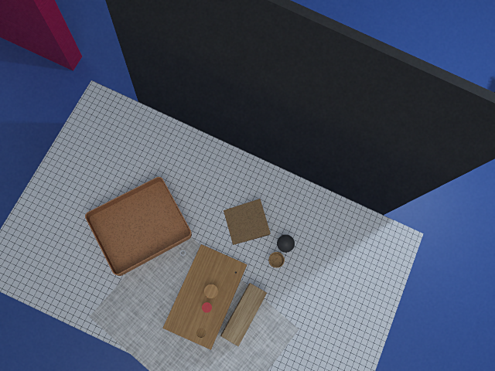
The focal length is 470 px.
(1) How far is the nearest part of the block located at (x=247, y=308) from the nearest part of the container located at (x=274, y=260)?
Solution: 6 cm.
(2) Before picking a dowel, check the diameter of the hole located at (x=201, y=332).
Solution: 2 cm.
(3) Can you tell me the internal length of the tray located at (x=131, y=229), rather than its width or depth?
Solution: 19 cm.
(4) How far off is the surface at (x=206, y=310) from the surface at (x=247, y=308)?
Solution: 9 cm.
